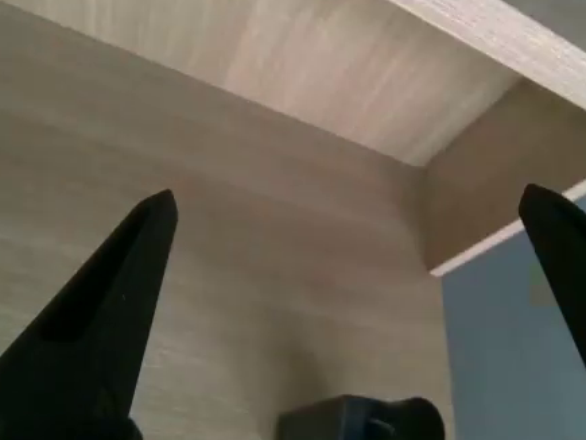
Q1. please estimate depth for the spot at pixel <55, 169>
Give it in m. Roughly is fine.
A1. 0.34 m

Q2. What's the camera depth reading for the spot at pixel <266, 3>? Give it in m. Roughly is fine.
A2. 0.35 m

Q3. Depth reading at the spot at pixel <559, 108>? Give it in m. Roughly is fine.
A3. 0.35 m

